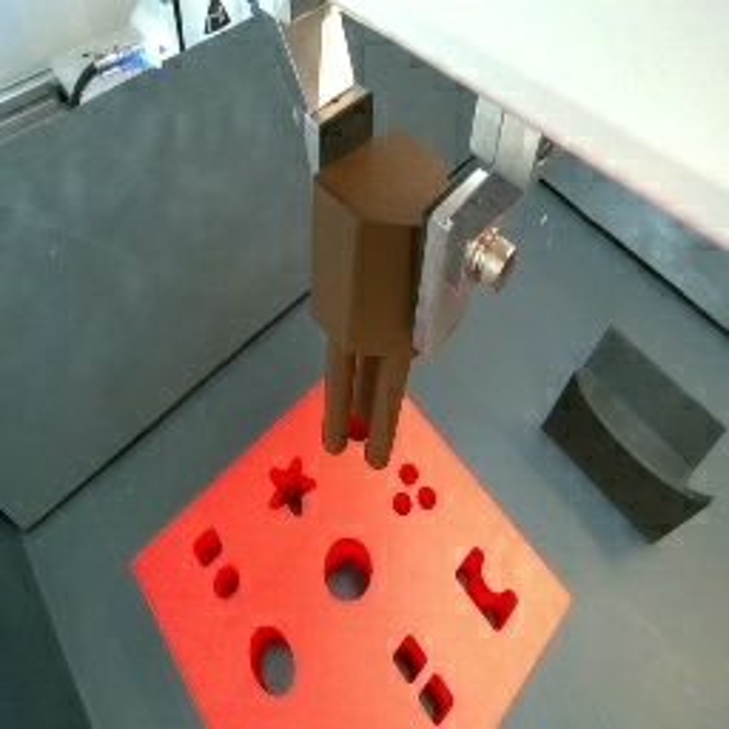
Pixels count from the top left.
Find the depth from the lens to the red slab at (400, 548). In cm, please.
It's 33.5 cm away.
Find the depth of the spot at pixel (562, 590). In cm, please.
It's 32.4 cm away.
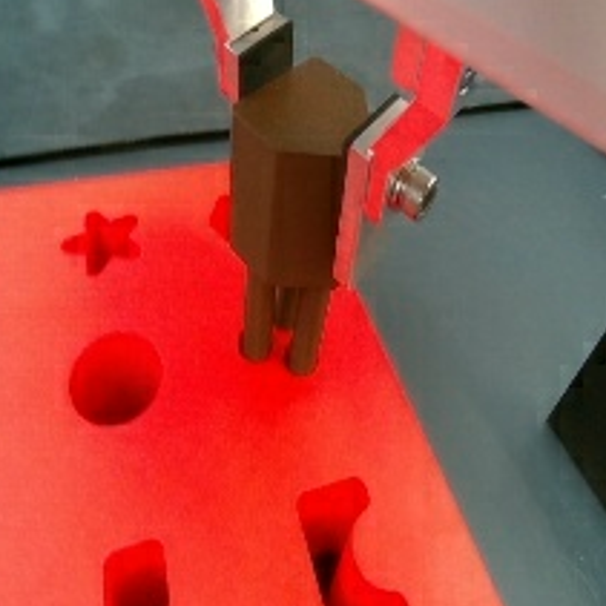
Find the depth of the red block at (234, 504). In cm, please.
It's 15.5 cm away.
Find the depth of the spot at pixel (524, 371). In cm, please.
It's 28.0 cm away.
